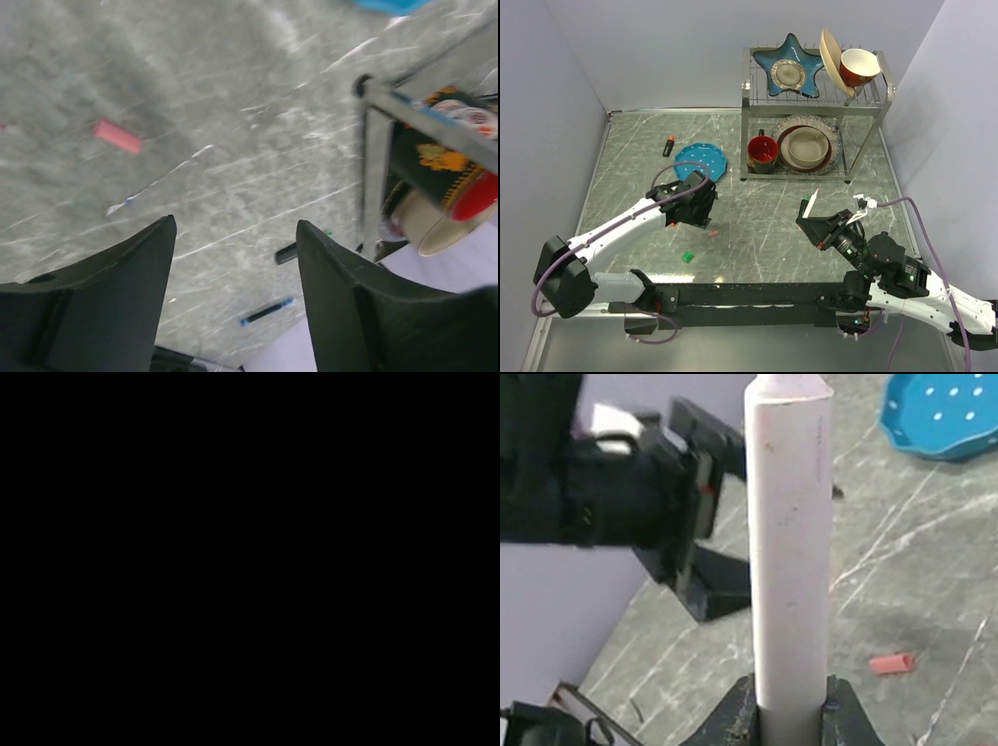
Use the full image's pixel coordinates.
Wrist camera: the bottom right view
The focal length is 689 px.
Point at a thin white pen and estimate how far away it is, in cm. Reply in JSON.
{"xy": [789, 511], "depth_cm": 10.5}
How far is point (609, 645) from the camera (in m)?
0.827
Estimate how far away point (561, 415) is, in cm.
32.2
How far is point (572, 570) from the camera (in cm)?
83.0
